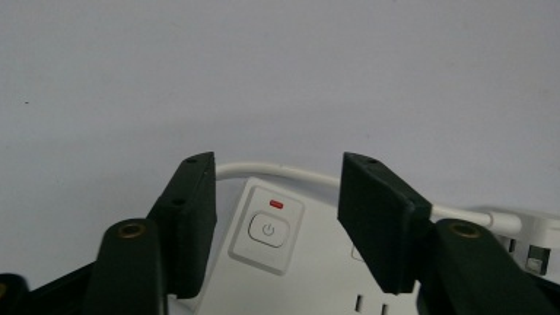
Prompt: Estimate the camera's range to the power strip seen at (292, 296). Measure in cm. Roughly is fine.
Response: About 15 centimeters

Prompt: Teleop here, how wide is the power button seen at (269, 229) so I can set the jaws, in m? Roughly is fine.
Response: About 0.02 meters

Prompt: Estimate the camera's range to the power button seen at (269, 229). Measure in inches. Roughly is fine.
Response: About 6 inches

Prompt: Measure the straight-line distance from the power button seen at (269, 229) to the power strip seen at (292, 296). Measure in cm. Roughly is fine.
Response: About 3 centimeters

